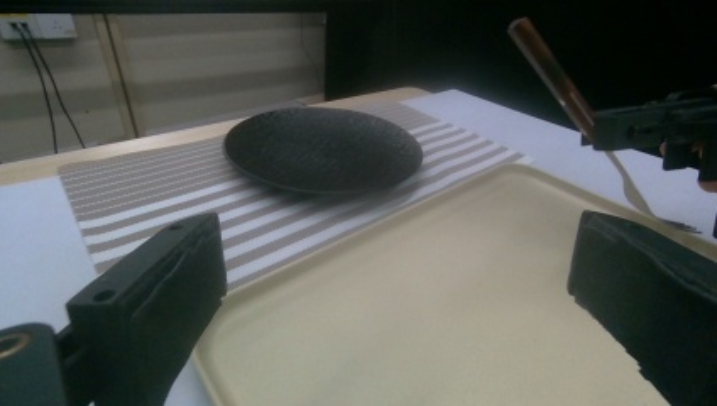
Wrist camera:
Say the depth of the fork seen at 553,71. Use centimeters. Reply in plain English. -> The distance between the lens and the fork seen at 553,71 is 23.0 centimeters.
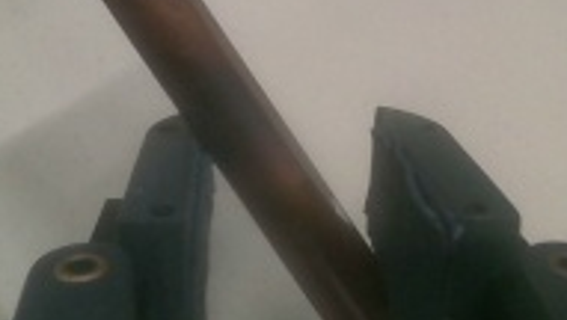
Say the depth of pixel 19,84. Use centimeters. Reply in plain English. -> The distance between the lens and pixel 19,84 is 12.4 centimeters.
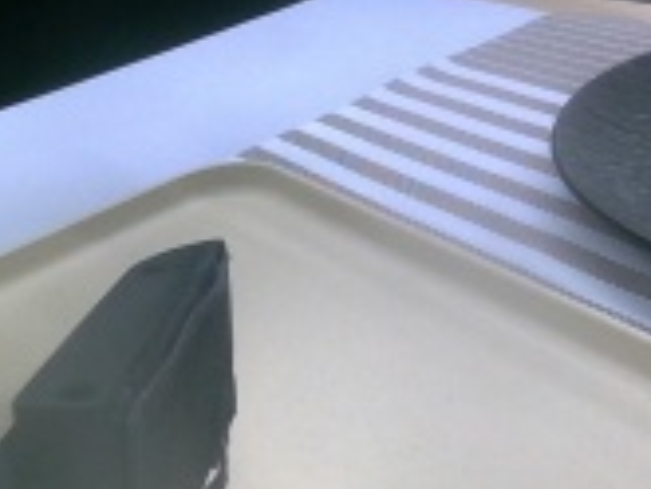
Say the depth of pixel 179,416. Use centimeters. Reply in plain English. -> The distance between the lens and pixel 179,416 is 8.0 centimeters.
